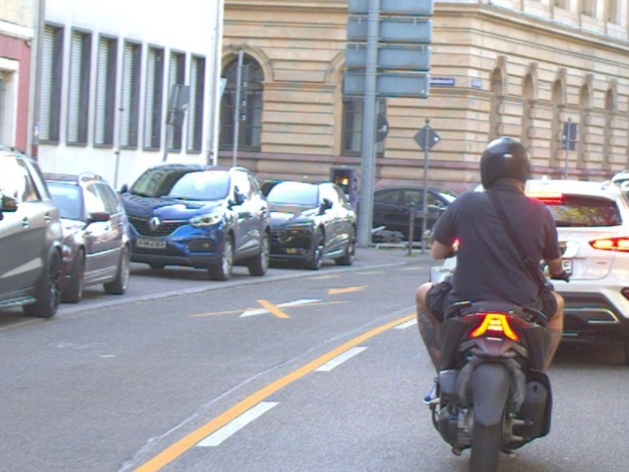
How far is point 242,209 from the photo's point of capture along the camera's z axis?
3927 cm

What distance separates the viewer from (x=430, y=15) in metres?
57.4

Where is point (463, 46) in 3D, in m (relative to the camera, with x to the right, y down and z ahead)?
(3.77, -4.76, 70.66)

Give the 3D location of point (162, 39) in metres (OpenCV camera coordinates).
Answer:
(-2.90, -3.72, 53.29)

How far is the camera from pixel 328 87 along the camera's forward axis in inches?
2822

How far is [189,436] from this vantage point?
16176 millimetres

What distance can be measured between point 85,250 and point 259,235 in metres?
11.5

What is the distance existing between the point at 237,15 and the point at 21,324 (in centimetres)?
3339

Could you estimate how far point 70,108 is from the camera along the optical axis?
4782cm

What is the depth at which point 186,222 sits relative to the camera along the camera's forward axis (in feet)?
127

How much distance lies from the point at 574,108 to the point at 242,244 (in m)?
40.7

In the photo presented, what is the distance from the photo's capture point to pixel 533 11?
72872 millimetres

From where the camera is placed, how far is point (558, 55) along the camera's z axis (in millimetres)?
76787

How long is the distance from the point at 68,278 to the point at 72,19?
19.5 m

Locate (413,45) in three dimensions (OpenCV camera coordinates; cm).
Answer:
(204, -391, 5753)

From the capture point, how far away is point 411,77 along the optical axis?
2265 inches

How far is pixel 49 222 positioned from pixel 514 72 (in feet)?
152
